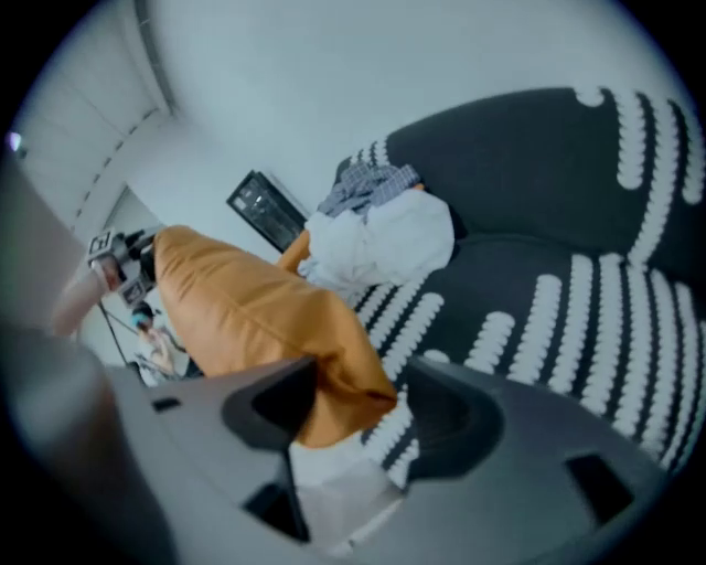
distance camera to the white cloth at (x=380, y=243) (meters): 0.419
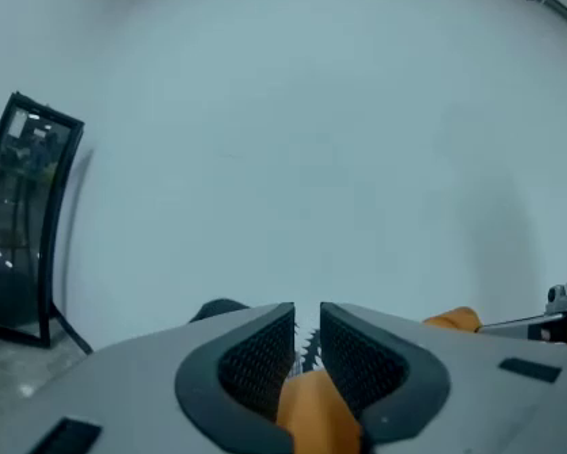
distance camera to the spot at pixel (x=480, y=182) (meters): 0.391
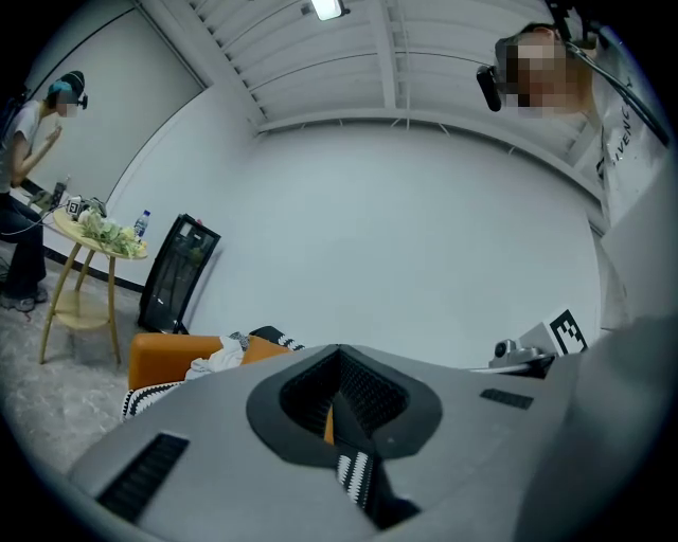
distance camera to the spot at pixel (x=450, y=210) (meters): 0.851
